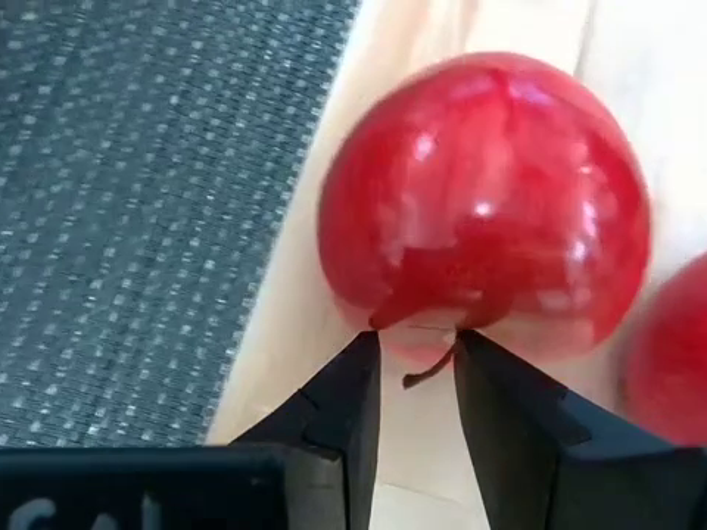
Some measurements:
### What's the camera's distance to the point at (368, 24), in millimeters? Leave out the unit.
173

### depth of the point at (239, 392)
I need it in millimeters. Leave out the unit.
147

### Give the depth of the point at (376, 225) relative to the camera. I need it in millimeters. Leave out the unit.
95

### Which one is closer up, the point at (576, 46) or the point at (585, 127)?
point at (585, 127)

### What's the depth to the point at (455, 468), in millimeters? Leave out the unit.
153

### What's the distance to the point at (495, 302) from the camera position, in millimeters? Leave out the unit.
97

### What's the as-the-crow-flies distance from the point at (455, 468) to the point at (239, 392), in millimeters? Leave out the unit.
74

